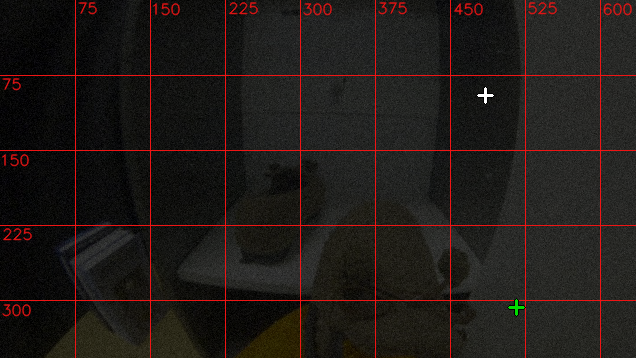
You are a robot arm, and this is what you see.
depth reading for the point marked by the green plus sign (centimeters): 18.4
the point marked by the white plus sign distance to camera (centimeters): 29.2
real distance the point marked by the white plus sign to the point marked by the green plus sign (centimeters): 26.6
